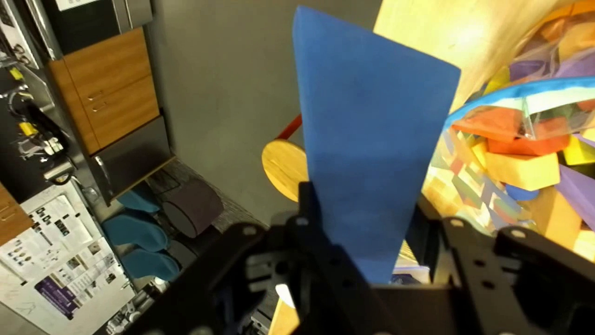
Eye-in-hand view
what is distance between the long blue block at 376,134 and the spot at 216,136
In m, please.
3.127
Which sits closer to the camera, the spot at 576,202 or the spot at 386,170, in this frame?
spot at 386,170
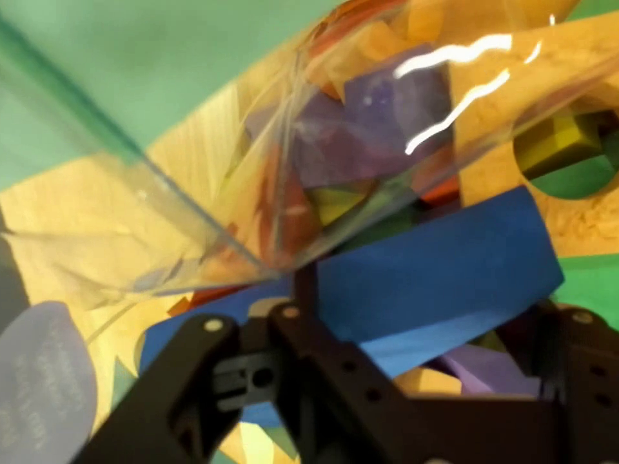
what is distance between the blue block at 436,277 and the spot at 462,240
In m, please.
0.014
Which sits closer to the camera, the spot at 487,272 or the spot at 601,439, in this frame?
spot at 601,439
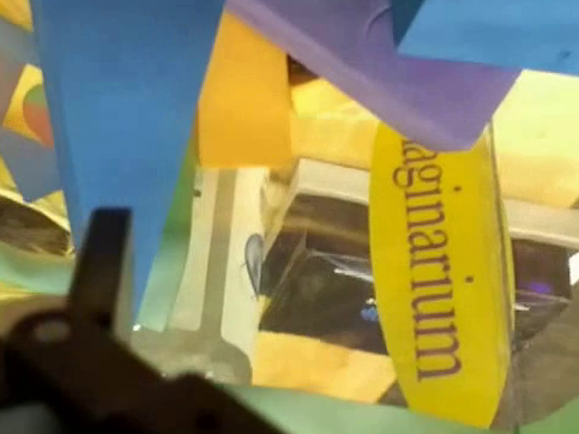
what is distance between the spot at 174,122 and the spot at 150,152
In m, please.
0.010
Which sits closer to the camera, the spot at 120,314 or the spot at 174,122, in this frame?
spot at 120,314
